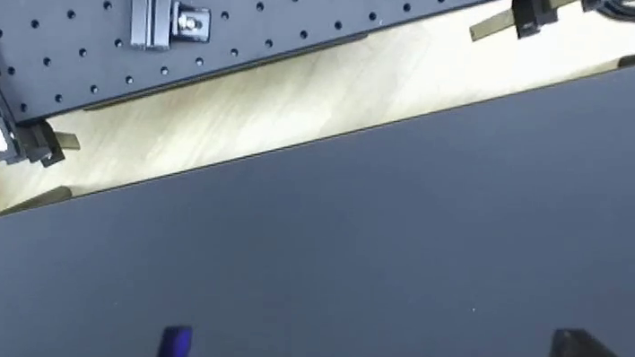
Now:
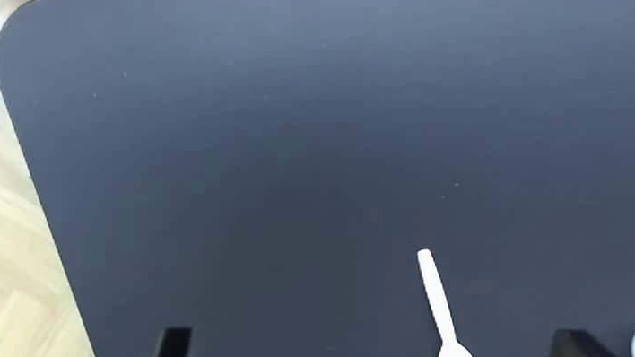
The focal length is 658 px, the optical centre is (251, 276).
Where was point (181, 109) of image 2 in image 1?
[48, 313]
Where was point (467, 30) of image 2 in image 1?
[270, 255]
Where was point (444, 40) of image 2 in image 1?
[253, 262]
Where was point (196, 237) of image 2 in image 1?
out of view
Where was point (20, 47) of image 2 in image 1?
out of view
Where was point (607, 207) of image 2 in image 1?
out of view
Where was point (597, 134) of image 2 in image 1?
[376, 328]
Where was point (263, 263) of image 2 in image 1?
out of view
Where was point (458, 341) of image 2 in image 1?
out of view
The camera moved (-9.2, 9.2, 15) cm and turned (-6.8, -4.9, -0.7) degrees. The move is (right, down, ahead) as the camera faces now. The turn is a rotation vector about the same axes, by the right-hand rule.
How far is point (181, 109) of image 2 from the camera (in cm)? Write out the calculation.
Same point in image 1: (48, 313)
Lens distortion: small
With the camera's turn undone = (48, 313) rotated by (6.8, 4.9, 0.7) degrees = (108, 233)
Shift in y = 233 − 109 = 124 px
Pixels from centre = 233 − 276 = -43 px
Depth = (focal length × move down − pixels from centre × move ahead) ÷ shift = (658 × 9.2 − (-43) × 15) ÷ 124 = (6053.6 − (-645)) ÷ 124 = 6698.6 ÷ 124 = 54.0 cm
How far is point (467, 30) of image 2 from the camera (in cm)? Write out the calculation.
Same point in image 1: (270, 255)
Lens distortion: small
With the camera's turn undone = (270, 255) rotated by (6.8, 4.9, 0.7) degrees = (328, 176)
Shift in y = 176 − 30 = 146 px
Pixels from centre = 176 − 276 = -100 px
Depth = (focal length × move down − pixels from centre × move ahead) ÷ shift = (658 × 9.2 − (-100) × 15) ÷ 146 = (6053.6 − (-1500)) ÷ 146 = 7553.6 ÷ 146 = 51.7 cm
